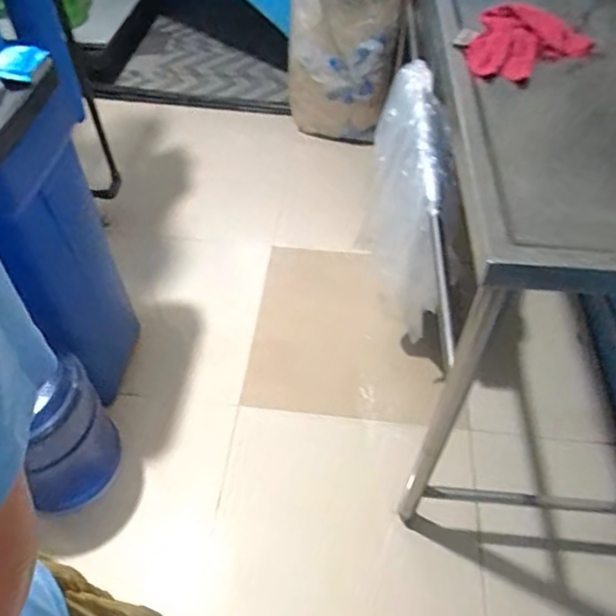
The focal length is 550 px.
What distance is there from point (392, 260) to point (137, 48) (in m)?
1.696

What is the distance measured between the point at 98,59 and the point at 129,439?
1.803 metres

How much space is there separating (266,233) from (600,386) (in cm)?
116.5

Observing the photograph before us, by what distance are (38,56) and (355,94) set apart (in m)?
1.136

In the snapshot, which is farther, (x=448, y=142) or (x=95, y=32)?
(x=95, y=32)

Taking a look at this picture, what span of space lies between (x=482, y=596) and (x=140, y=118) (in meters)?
2.065

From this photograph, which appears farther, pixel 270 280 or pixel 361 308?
pixel 270 280

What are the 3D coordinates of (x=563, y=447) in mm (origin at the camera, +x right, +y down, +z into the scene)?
(661, 361, 1429)

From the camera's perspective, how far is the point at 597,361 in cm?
156.9

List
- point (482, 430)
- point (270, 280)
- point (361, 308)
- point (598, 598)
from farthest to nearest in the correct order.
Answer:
point (270, 280), point (361, 308), point (482, 430), point (598, 598)

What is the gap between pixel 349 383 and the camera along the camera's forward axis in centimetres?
189.4

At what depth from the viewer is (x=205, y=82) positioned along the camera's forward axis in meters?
2.473

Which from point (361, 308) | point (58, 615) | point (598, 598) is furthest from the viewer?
point (361, 308)

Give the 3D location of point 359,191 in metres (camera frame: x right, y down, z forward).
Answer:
(0.151, -0.345, 1.632)

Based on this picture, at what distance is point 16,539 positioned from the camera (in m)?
0.289

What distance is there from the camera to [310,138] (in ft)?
7.065

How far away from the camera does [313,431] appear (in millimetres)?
1497

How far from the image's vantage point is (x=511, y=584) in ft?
4.020

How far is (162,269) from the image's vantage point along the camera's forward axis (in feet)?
6.957

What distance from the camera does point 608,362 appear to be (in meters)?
1.534

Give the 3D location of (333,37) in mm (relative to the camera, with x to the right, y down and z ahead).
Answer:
(85, -885, 1808)

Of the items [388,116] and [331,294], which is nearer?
[388,116]

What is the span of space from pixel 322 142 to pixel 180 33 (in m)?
0.966
